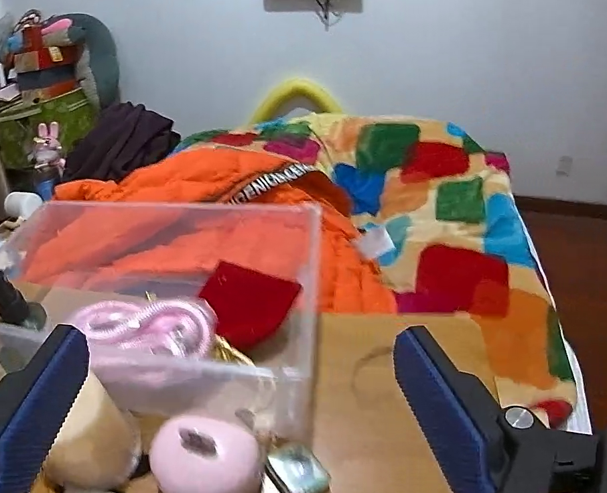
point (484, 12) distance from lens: 1.42 m
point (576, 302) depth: 1.33 m
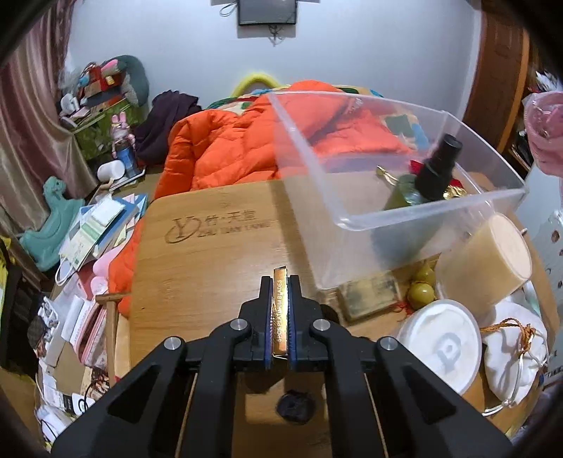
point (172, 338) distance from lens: 0.07 m
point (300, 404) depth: 0.09 m
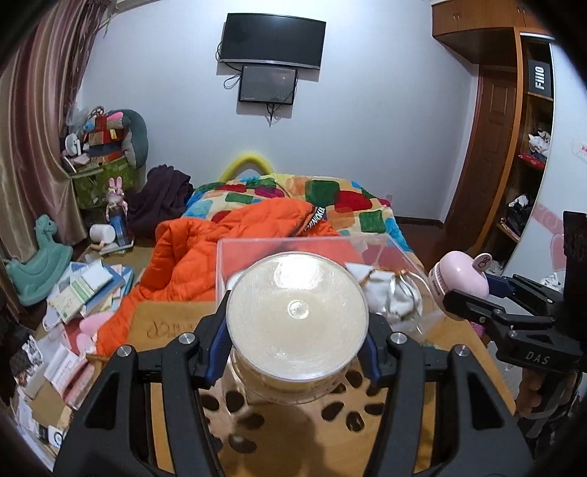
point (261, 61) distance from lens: 1.22 m
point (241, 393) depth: 0.18 m
